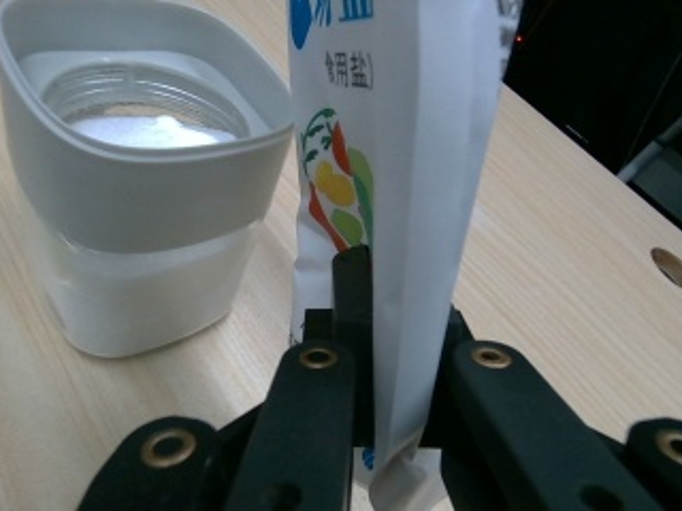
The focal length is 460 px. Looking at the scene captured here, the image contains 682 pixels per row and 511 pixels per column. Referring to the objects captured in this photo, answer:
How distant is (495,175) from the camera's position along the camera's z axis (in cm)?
38.4

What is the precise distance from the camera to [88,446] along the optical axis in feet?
0.508

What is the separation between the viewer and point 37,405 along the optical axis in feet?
0.513

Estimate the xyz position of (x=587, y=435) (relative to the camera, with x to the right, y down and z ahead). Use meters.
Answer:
(0.030, 0.022, 0.056)

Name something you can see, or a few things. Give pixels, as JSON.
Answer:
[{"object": "salt packet", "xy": [397, 160]}]

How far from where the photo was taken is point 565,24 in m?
1.541

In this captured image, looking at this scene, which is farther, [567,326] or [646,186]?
[646,186]

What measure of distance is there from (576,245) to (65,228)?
34.9 cm

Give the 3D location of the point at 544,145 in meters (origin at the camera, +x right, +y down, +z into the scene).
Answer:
(0.202, -0.109, 0.462)

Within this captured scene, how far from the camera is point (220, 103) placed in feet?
0.537

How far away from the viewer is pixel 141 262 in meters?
0.135

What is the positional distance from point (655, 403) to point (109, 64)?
32.9 centimetres

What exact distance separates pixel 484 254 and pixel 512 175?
0.402 ft

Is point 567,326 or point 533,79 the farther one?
point 533,79

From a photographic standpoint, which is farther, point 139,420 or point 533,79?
point 533,79

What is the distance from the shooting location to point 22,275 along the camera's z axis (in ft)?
0.600

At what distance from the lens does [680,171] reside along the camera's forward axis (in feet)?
4.703

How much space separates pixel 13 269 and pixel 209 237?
0.332 ft
